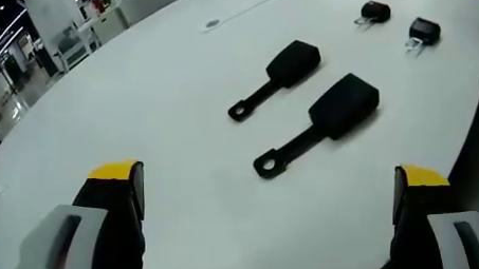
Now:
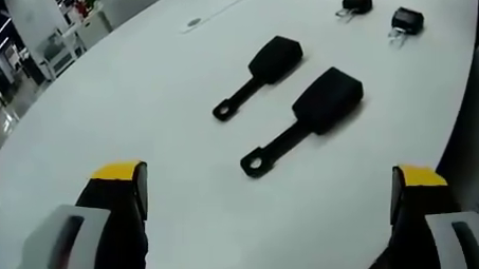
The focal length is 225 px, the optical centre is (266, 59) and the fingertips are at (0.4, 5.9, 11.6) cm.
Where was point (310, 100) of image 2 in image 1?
[326, 105]
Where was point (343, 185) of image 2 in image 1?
[354, 190]
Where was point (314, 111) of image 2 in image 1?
[330, 116]
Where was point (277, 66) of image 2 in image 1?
[295, 71]
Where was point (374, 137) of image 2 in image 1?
[388, 145]
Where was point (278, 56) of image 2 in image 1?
[296, 60]
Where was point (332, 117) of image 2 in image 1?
[348, 123]
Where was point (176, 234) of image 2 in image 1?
[179, 232]
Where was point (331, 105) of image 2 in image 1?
[346, 111]
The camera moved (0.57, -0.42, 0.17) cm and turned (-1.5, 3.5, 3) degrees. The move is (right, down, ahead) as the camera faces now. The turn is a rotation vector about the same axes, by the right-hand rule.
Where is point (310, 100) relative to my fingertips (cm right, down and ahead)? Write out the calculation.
Match in image 1: (326, 105)
Lens distortion: small
With the camera's turn undone = (326, 105) rotated by (1.5, -3.5, -3) degrees = (313, 95)
Parallax in y = 95 - 100 = -5 px, too small to triangulate
Estimated depth: about 24.1 cm
Right of the camera: about 4.8 cm
Down from the camera: about 4.6 cm
From the fingertips = (right, down, depth) - fingertips = (4.8, 4.6, 24.1) - (0.4, 5.9, 11.6) = (4.4, -1.3, 12.5) cm
Between the fingers? no
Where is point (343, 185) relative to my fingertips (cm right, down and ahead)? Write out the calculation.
Match in image 1: (354, 190)
Lens distortion: too large to triangulate
Estimated depth: about 17.9 cm
Right of the camera: about 7.2 cm
Down from the camera: about 11.9 cm
From the fingertips = (right, down, depth) - fingertips = (7.2, 11.9, 17.9) - (0.4, 5.9, 11.6) = (6.8, 6.0, 6.3) cm
Between the fingers? no
